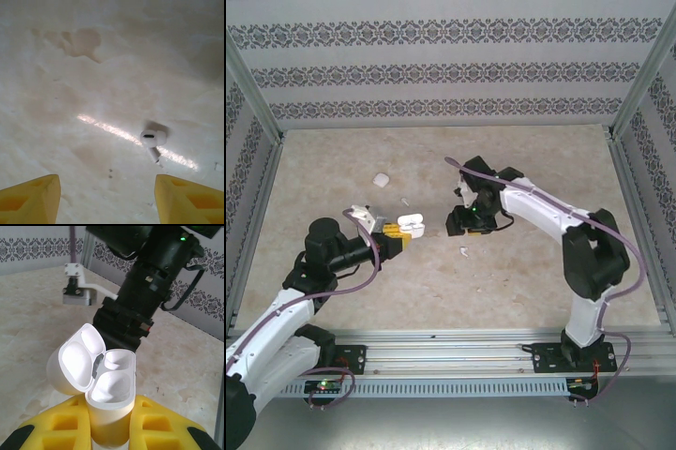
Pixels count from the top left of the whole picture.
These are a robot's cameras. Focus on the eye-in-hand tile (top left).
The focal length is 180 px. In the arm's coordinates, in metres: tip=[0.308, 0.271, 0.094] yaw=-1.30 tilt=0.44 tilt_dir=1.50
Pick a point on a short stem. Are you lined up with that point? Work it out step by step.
Short stem: pixel (154, 154)
Where the gripper would land: (142, 130)
Offset right in the picture ≈ 0.011 m
Offset up in the picture ≈ -0.025 m
Picture right, in the arm's axes = (cos(yaw), sin(yaw)) = (cos(-1.30), sin(-1.30)) = (0.267, -0.964)
Picture up, in the arm's axes = (-sin(yaw), cos(yaw)) = (0.964, 0.267)
Move = offset right × picture right + offset up × picture up = 0.011 × (0.267, -0.964) + (-0.025) × (0.964, 0.267) = (-0.021, -0.017) m
New position = tip + move = (0.308, 0.271) + (-0.021, -0.017) = (0.287, 0.254) m
Distance to move = √((-0.021)² + (-0.017)²) = 0.027 m
Lined up (within 0.02 m)? 0.027 ≥ 0.02, so no
